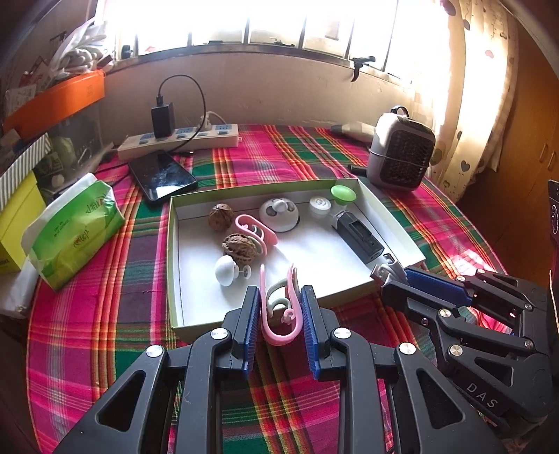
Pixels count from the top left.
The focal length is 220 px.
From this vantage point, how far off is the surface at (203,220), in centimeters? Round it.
23
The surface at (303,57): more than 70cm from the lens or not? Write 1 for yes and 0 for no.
0
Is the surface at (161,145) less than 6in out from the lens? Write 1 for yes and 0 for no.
0
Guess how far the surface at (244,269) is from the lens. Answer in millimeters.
189
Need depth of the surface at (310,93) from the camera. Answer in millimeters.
480
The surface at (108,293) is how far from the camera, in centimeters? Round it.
16
